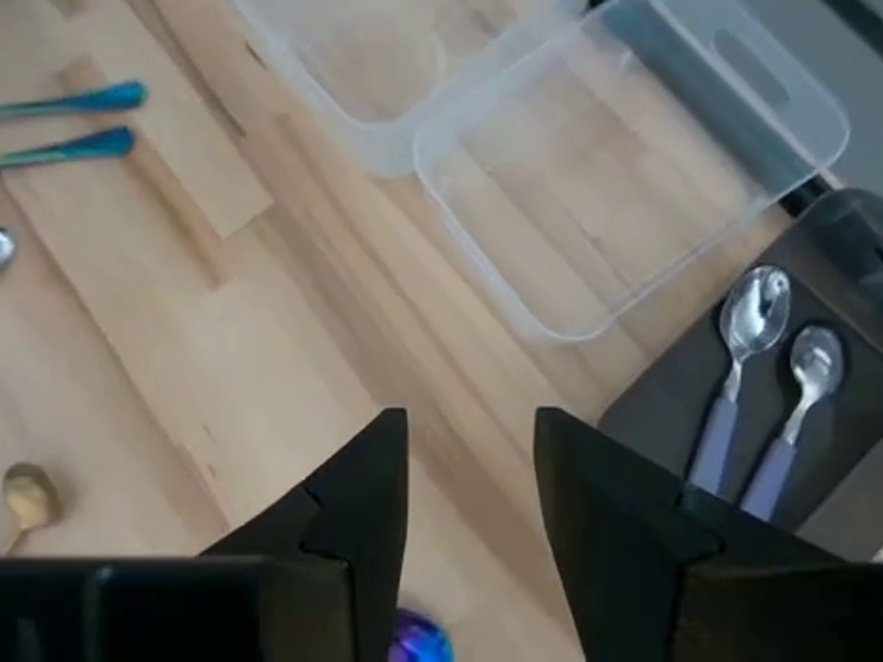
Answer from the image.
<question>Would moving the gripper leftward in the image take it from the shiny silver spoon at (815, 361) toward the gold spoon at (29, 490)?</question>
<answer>Yes</answer>
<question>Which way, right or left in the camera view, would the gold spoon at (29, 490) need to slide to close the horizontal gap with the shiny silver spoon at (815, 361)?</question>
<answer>Right</answer>
